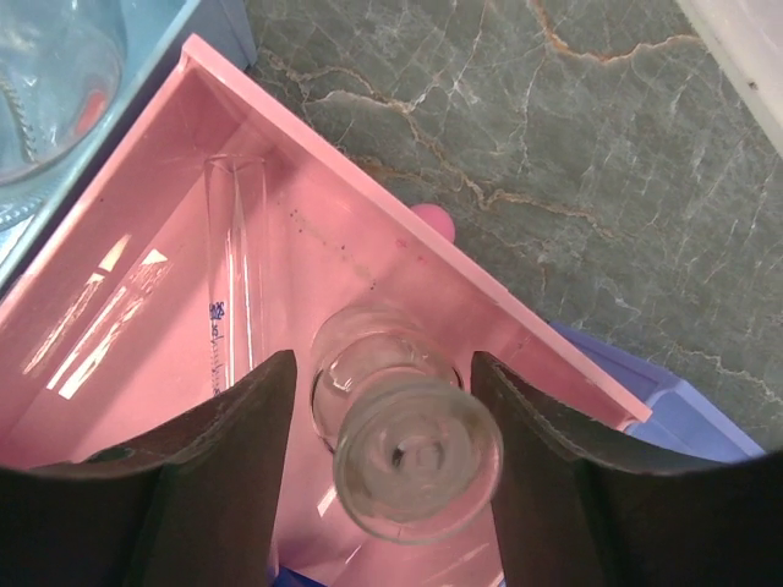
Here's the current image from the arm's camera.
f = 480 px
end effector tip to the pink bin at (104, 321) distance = 102mm.
